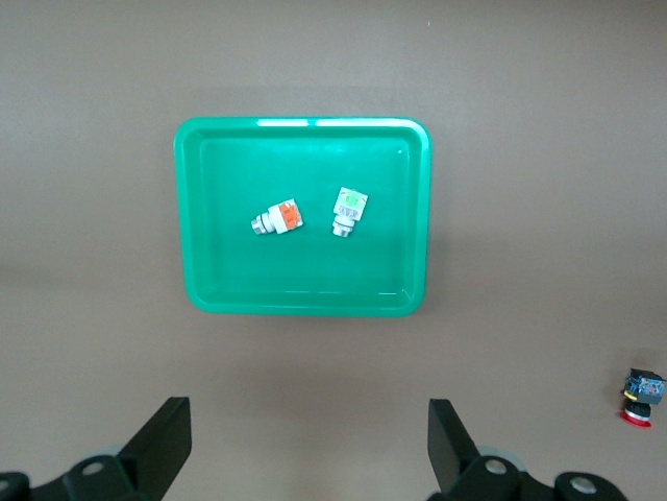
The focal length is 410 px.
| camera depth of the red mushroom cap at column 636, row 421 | 0.57 m |
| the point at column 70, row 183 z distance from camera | 0.57 m |
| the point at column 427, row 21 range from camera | 0.50 m |
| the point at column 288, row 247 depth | 0.57 m |
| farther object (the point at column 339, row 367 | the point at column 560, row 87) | the point at column 339, row 367 |
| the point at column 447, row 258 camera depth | 0.57 m |
